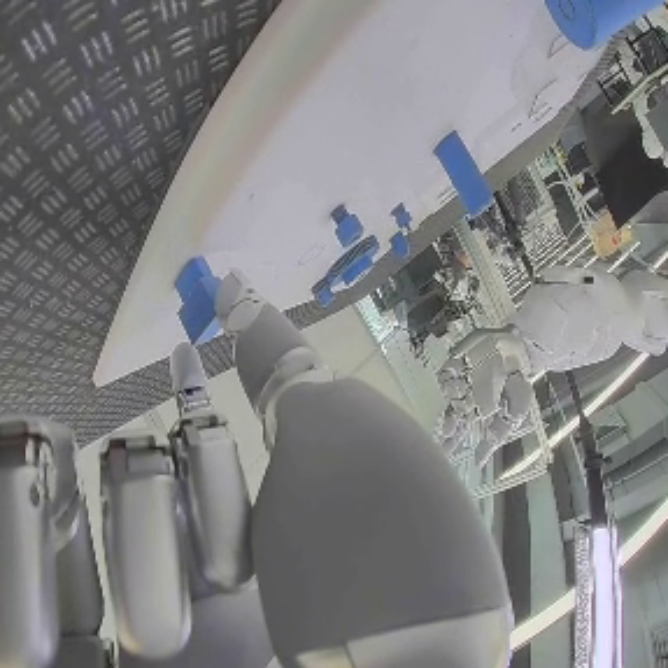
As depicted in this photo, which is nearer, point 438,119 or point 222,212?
point 222,212

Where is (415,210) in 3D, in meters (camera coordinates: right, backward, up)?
(0.087, -0.324, 0.105)

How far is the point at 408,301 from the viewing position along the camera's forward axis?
1.921 metres

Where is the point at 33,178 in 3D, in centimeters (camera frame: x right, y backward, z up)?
(-7.2, -5.2, 3.6)

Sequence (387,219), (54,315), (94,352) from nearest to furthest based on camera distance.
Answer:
(54,315) < (94,352) < (387,219)

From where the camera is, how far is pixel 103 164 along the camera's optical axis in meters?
0.068

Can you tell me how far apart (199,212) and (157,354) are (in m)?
0.120

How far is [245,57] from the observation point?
0.074 metres

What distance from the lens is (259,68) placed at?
0.073m

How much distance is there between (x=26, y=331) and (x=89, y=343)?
3.9 centimetres

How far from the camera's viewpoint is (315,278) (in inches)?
11.99

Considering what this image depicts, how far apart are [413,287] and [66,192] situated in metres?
1.938

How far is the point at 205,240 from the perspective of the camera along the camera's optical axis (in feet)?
0.394

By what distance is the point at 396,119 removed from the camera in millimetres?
118

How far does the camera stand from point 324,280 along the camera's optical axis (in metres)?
0.316

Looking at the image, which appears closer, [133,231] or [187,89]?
[187,89]

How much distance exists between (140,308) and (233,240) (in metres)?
0.051

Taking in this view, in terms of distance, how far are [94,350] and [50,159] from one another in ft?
0.330

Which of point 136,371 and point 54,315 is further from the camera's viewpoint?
point 136,371

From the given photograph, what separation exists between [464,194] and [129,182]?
0.495ft

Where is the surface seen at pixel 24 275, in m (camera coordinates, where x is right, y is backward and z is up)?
(-0.095, -0.067, 0.020)

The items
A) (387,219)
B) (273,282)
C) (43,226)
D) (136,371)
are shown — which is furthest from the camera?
(387,219)

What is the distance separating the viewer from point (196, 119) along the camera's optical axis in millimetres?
81
